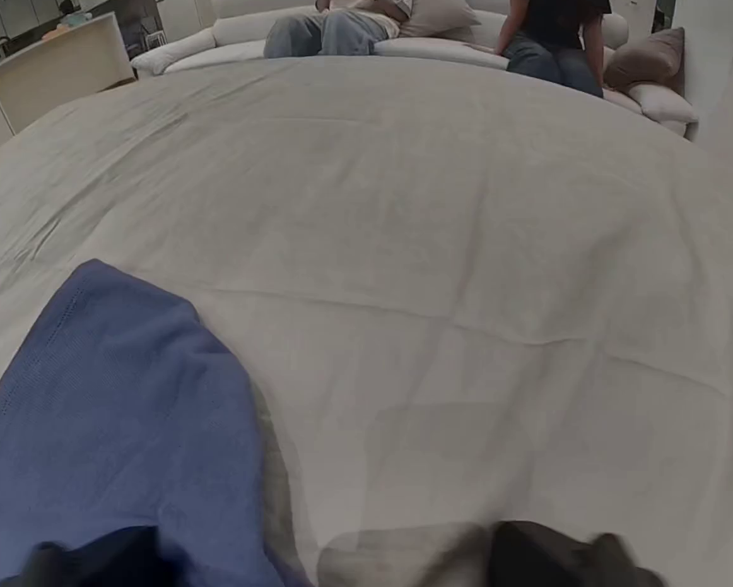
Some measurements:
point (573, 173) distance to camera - 23.1 centimetres
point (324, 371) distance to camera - 11.6 centimetres
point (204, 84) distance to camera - 44.6 centimetres
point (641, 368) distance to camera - 12.0 centimetres
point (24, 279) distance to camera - 15.7 centimetres
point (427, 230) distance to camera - 16.9 centimetres
